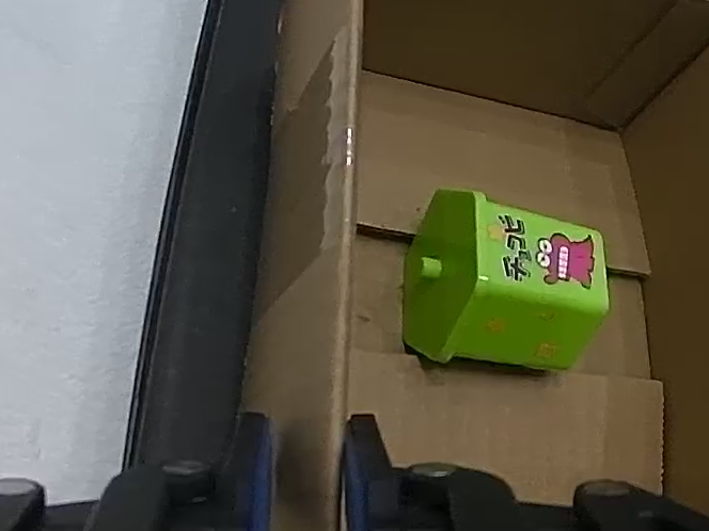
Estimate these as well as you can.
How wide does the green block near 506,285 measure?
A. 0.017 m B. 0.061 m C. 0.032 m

B

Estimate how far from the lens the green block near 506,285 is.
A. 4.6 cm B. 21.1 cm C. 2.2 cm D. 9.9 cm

B

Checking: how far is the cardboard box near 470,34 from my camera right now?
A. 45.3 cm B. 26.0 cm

B

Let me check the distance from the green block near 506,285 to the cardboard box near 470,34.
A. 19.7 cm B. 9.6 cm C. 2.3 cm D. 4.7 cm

B

